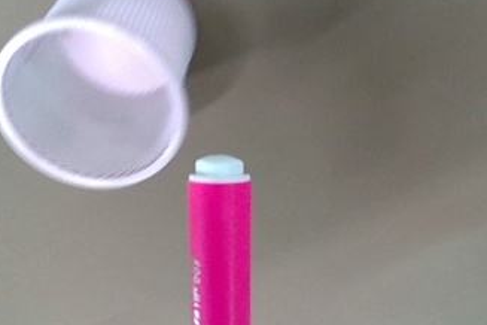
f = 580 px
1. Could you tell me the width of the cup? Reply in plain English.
I'd put it at 83 millimetres.
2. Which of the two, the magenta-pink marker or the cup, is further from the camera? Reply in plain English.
That's the cup.
